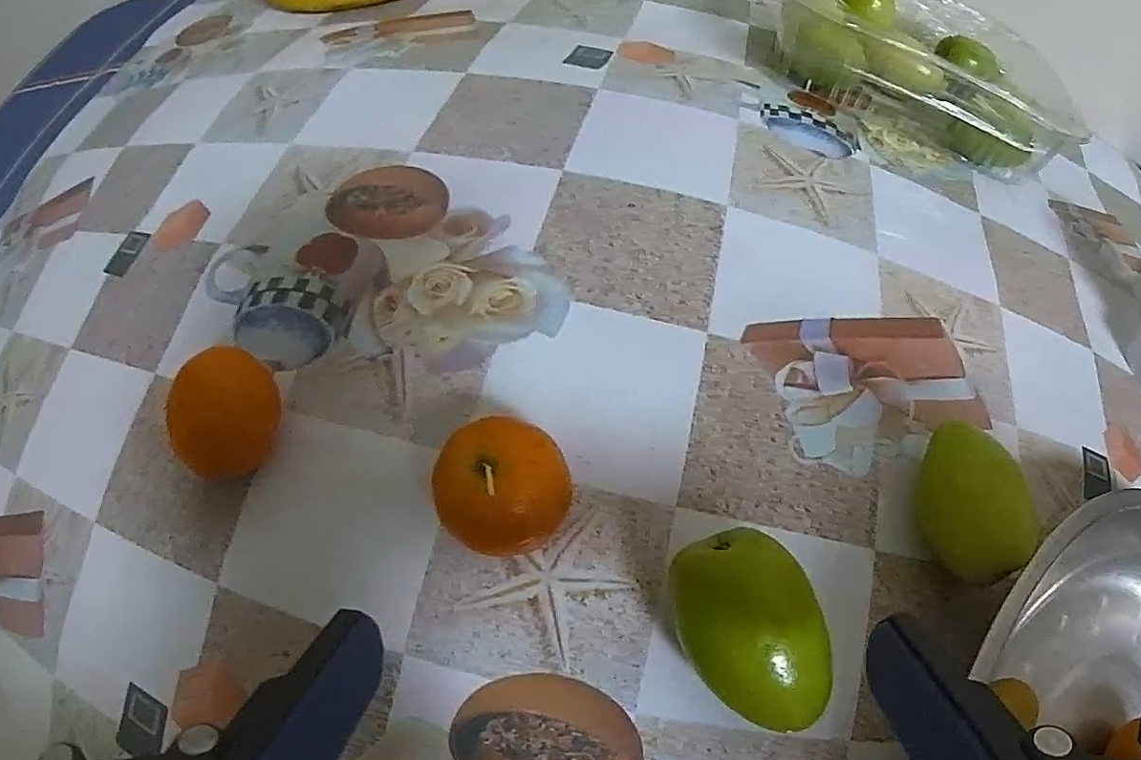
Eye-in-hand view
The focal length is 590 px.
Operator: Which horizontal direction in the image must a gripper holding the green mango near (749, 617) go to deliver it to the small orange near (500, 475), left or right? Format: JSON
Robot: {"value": "left"}
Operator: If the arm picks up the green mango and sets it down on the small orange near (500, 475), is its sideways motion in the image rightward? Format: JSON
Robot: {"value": "no"}
